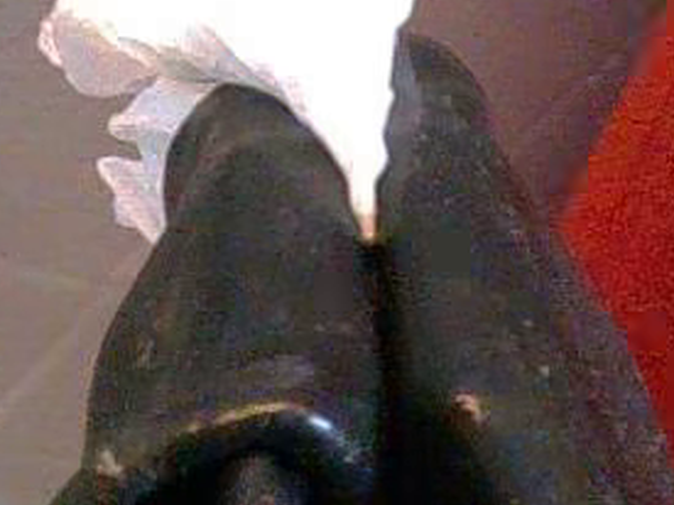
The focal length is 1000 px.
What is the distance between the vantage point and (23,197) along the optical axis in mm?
280

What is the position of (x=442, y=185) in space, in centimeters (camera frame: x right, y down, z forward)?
(0.7, -0.4, 6.7)

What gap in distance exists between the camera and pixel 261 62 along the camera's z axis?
0.07 meters

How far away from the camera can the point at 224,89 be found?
82 millimetres

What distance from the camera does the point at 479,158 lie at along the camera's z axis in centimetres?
7.1

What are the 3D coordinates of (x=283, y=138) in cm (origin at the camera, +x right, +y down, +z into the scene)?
(-0.4, -0.8, 6.9)

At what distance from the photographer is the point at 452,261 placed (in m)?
0.06

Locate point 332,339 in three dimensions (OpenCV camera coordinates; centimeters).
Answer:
(0.0, 0.5, 5.7)

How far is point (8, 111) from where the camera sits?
0.845 feet

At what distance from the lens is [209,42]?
0.08m

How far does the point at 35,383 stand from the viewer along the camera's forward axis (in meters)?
0.35

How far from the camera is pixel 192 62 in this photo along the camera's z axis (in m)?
0.08
